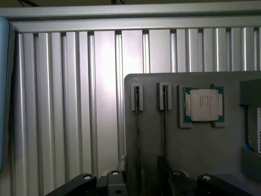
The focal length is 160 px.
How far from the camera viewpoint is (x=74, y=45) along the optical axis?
0.762 ft

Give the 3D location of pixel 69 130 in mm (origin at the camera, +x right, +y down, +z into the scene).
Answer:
(-89, 44, 234)

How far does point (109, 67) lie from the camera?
233 mm

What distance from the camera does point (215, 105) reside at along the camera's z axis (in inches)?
8.25

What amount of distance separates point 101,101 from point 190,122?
0.416ft

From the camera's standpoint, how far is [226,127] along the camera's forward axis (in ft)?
0.732

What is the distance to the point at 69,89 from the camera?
233mm

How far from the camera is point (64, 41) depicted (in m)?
0.235

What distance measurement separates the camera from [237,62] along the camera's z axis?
23.0 centimetres

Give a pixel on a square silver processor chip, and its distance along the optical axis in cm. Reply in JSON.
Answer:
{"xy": [202, 105], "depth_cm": 20.9}

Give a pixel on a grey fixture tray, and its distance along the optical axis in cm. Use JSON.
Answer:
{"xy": [204, 162], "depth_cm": 22.4}

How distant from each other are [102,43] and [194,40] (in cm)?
13.4

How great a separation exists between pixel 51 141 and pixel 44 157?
2.6 cm

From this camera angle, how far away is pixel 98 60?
0.233 m

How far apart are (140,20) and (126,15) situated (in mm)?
22

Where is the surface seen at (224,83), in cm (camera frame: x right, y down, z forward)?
(12.7, -2.3, 21.4)
